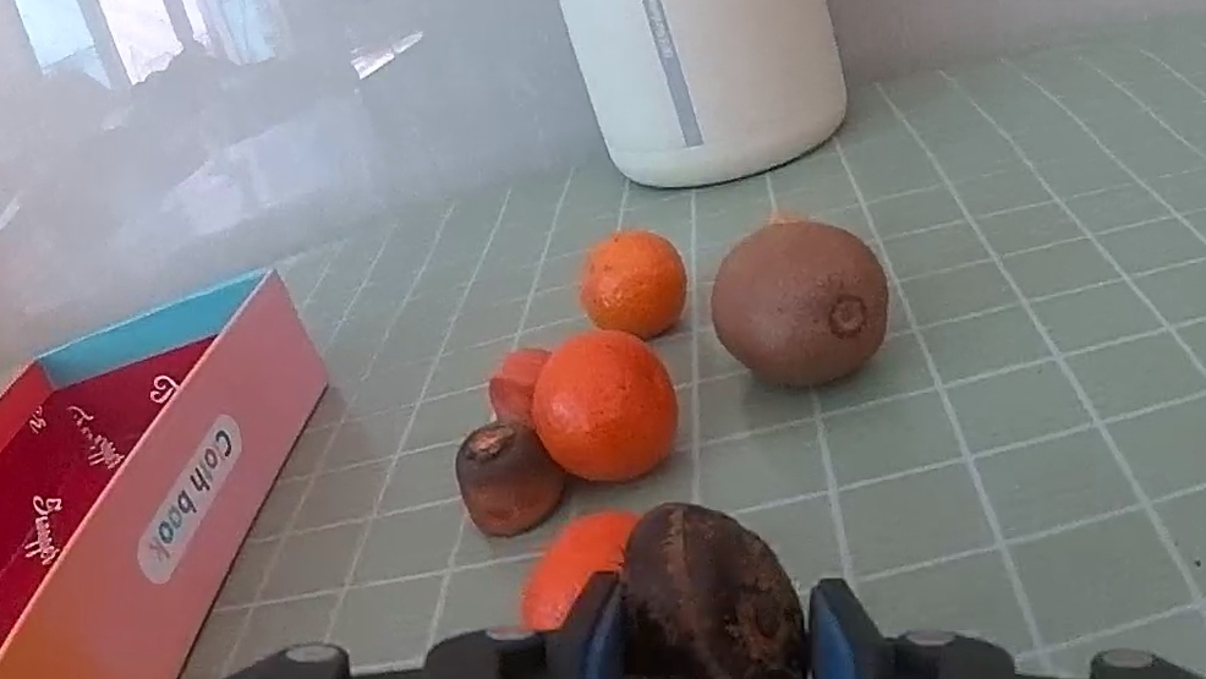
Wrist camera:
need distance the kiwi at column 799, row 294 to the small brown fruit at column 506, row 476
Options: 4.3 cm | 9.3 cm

9.3 cm

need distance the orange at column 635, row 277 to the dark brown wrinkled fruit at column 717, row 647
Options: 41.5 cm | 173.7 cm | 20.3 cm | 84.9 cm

20.3 cm

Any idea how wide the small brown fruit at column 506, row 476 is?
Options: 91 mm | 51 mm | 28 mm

28 mm

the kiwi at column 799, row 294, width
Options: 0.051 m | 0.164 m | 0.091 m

0.051 m

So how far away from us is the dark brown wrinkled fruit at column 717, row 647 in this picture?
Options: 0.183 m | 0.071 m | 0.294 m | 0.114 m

0.114 m

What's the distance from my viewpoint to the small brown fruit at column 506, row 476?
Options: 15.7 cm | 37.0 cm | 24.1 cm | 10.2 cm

24.1 cm

